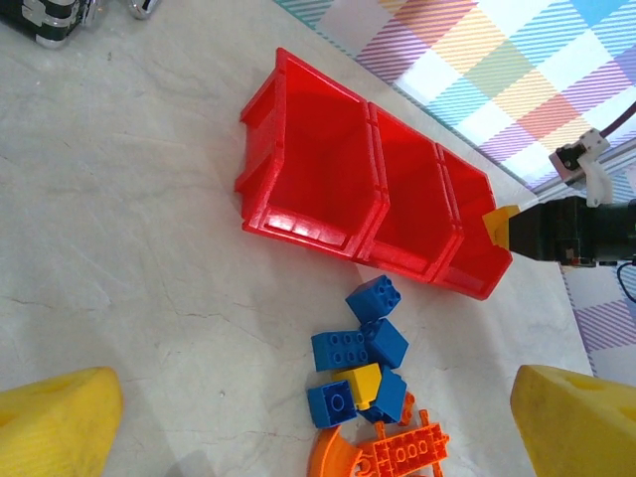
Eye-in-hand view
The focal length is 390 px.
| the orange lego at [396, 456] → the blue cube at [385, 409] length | 1.6 in |
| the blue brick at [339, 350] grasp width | 1.2 in |
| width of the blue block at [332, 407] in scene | 1.5 in |
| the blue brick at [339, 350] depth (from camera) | 13.8 in |
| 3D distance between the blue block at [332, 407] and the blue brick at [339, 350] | 2.0 in |
